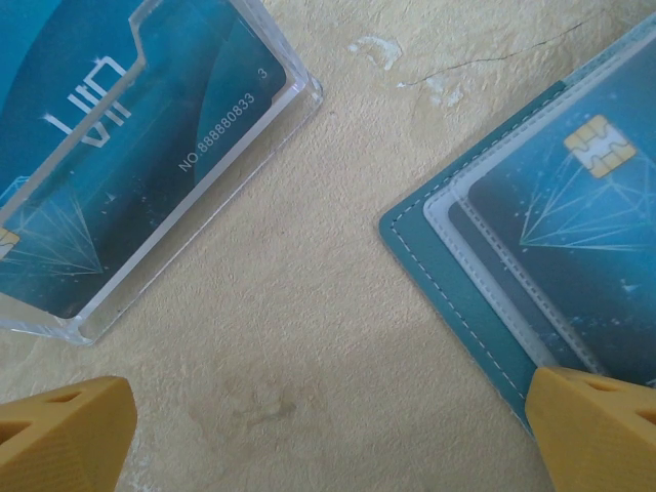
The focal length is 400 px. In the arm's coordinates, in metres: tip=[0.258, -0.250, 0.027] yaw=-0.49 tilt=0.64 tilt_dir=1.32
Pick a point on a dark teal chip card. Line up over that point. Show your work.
Dark teal chip card: pixel (574, 205)
Going straight down, the gripper lands at: (335, 380)
Gap right in the image ~ 0.058 m
Gap up in the image ~ 0.042 m
Image right, in the arm's axes = (cos(yaw), sin(yaw)) = (cos(-0.49), sin(-0.49)) = (0.882, -0.471)
Image up, in the arm's axes = (-sin(yaw), cos(yaw)) = (0.471, 0.882)
Move = gap right * image right + gap up * image up = 0.058 * (0.882, -0.471) + 0.042 * (0.471, 0.882) = (0.071, 0.010) m
Target = tip + move = (0.258, -0.250) + (0.071, 0.010) = (0.329, -0.240) m
Distance to move = sqrt(0.071**2 + 0.010**2) = 0.072 m
Lined up to begin with (within 0.02 m)? 0.072 >= 0.02, so no
